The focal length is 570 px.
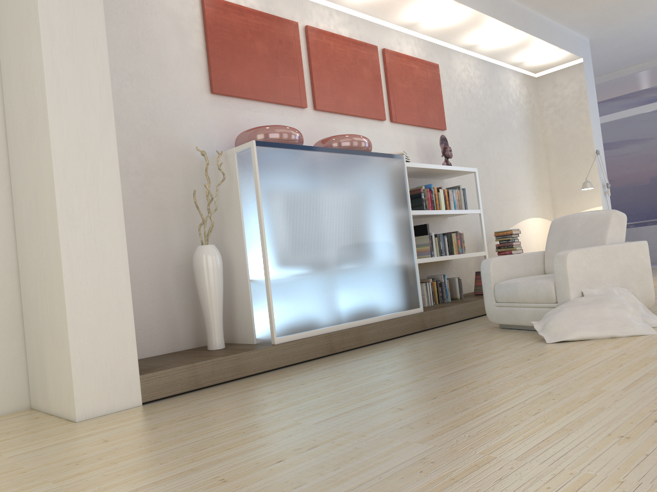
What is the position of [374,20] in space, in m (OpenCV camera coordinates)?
(0.49, -2.40, 6.04)

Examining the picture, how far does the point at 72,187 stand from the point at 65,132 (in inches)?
11.4

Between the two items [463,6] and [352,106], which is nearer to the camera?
[352,106]

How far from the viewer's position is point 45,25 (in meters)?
2.97

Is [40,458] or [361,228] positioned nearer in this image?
[40,458]

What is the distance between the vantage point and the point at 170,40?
14.1 ft

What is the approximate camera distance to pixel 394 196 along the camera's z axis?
488cm

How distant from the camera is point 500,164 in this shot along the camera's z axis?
761cm

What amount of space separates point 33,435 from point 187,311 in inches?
61.1

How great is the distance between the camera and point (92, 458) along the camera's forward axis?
7.23 ft

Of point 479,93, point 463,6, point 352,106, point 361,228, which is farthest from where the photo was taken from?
point 479,93

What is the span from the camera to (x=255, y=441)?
2185 mm

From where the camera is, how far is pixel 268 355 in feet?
12.2

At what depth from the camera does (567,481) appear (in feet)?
4.93

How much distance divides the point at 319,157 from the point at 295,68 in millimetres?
1249

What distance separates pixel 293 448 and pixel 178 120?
296cm

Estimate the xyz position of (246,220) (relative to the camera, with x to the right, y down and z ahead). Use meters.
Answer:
(-0.58, -0.18, 3.99)

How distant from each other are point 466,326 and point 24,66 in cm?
380

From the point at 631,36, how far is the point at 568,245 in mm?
5630

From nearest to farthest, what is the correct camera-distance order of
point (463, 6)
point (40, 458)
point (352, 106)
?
point (40, 458), point (352, 106), point (463, 6)

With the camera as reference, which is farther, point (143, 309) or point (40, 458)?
point (143, 309)

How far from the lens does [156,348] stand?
13.0 ft

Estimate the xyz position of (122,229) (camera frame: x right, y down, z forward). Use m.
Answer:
(-1.14, -0.09, 3.14)
